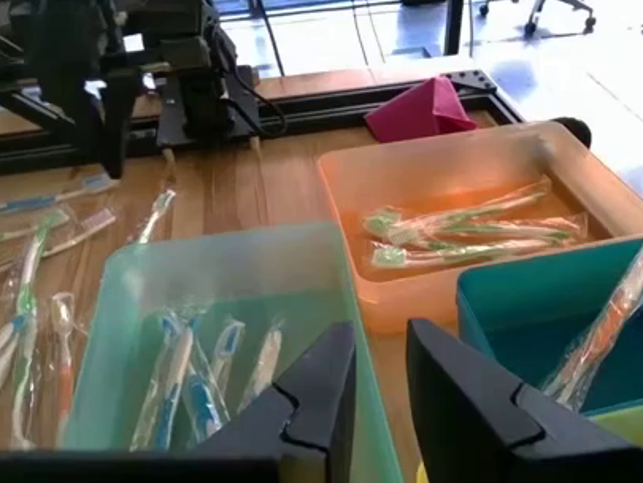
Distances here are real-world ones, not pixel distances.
what is distance between the spot at pixel (x=626, y=210) and the spot at pixel (x=607, y=401) ~17.5cm.
Along the viewing direction, how far away is the spot at pixel (x=607, y=401)? ~34.8cm.
Depth of the spot at pixel (x=407, y=194) from the viewer? ~53.0cm.
Identify whichever of the spot at pixel (x=561, y=27) and the spot at pixel (x=626, y=210) lies farther from the camera. The spot at pixel (x=561, y=27).
